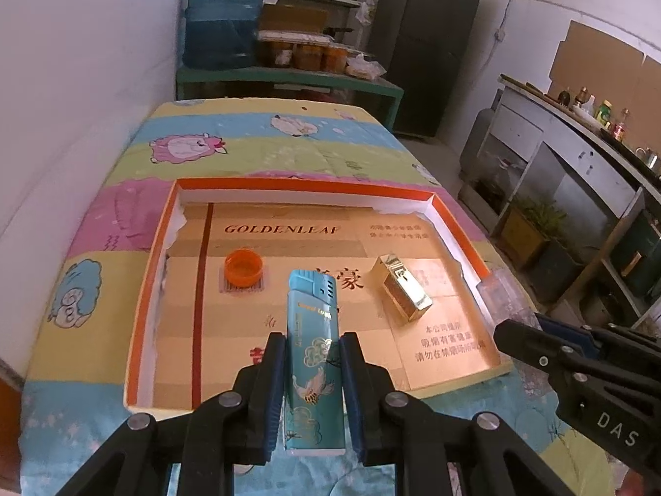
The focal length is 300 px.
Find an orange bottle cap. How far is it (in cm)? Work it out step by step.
Location: (244, 268)
Edges: (223, 269), (262, 269)
Apparent span = 262 - 223 = 39 px
True span ≈ 3.1 cm
Distance from the camera = focal length × true span / apparent span = 300 × 3.1 / 39 = 23.8 cm
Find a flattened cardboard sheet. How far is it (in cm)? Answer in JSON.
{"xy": [308, 235], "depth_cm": 29.5}
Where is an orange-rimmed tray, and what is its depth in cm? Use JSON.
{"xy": [461, 235], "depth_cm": 30.2}
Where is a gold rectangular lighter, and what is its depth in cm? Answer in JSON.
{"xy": [402, 287], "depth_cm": 24.2}
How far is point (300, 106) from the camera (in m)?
0.604
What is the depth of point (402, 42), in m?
1.533
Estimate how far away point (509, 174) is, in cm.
127.6
